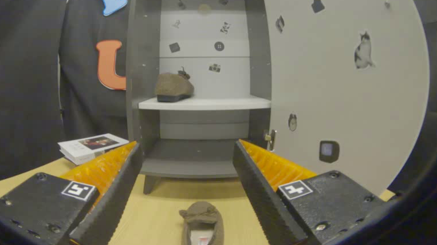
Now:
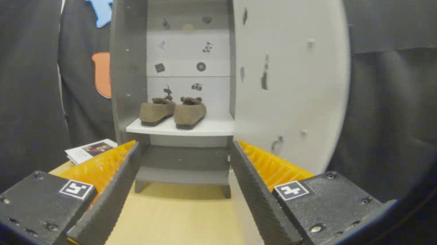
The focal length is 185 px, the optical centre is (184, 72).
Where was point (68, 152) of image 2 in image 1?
[62, 144]
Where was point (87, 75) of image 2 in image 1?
[89, 65]
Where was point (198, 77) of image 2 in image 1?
[216, 57]
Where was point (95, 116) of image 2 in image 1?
[96, 110]
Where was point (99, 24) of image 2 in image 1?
[106, 12]
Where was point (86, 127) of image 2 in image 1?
[84, 122]
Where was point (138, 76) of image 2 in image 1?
[151, 57]
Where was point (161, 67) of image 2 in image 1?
[176, 47]
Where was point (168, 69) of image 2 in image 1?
[184, 49]
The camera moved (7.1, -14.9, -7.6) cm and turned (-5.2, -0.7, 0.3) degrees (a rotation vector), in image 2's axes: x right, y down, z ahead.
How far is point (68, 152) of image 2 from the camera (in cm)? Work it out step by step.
Same point in image 1: (62, 144)
Lens distortion: too large to triangulate
Estimated depth ≈ 63.5 cm
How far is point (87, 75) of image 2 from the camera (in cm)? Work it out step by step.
Same point in image 1: (89, 65)
Lens distortion: too large to triangulate
Estimated depth ≈ 99.9 cm
